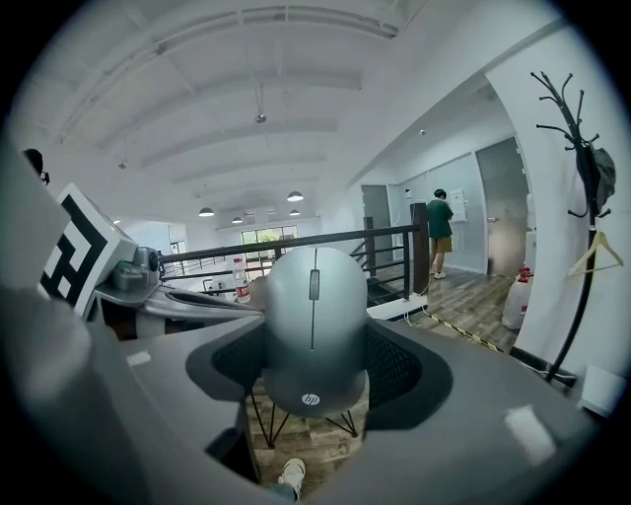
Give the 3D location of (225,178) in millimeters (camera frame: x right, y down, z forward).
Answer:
(-3294, -2536, 4609)

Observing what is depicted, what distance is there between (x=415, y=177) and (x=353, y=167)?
1970 millimetres

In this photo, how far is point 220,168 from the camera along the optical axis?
401.7 cm

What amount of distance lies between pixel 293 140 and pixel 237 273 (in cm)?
421.7

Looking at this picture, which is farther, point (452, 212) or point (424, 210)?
point (452, 212)

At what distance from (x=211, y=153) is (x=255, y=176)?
194.5cm

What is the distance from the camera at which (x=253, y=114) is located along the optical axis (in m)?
2.413

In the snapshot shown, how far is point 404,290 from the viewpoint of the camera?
5.403ft

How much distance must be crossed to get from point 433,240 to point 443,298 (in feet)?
4.228

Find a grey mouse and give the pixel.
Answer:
(313,326)

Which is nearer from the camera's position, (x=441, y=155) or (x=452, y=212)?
(x=452, y=212)

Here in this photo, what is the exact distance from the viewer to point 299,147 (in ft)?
12.751

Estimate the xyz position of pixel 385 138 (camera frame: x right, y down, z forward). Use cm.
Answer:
(97.0, -153.2, 169.6)

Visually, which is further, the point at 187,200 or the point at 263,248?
the point at 187,200

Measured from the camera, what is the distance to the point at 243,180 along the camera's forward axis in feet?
16.945

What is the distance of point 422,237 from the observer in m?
1.605

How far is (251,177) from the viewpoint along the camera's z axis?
5043mm

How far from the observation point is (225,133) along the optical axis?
2.708m
